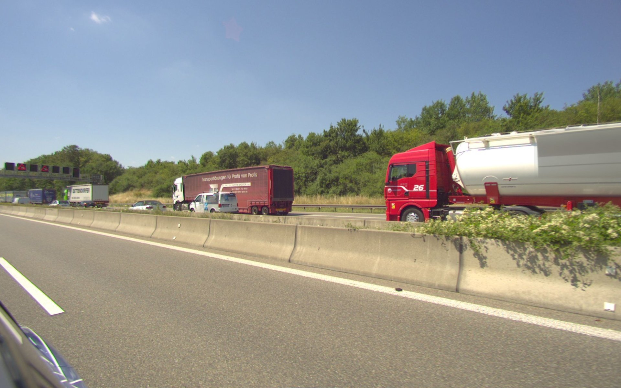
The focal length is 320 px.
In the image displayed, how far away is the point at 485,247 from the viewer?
4.79 metres

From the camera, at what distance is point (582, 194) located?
1082 centimetres

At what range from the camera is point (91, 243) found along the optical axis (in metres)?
10.7

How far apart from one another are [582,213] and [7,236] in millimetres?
19016

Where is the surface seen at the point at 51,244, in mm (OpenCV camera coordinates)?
(-8475, 1666, 10746)

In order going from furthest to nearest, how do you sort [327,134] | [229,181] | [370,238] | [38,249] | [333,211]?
[327,134], [333,211], [229,181], [38,249], [370,238]

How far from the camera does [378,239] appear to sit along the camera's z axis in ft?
19.3

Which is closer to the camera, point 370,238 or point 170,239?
point 370,238

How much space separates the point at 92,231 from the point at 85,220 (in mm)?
2876

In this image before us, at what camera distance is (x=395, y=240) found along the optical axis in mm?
5711

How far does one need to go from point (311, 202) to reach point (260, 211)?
487 inches

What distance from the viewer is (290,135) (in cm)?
6963

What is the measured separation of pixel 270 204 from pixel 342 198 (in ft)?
53.3

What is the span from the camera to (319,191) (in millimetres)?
42166

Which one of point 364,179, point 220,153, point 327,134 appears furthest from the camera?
point 220,153

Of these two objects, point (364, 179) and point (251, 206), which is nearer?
point (251, 206)

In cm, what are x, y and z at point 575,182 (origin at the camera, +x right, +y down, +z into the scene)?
(893, -35, 1068)

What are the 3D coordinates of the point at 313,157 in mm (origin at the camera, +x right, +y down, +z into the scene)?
(1200, -5381, 50893)

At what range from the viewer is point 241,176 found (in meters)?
28.5

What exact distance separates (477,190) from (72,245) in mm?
15161

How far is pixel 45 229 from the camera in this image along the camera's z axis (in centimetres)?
1668

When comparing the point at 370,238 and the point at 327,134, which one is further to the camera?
the point at 327,134

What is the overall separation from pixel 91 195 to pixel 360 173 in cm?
4340
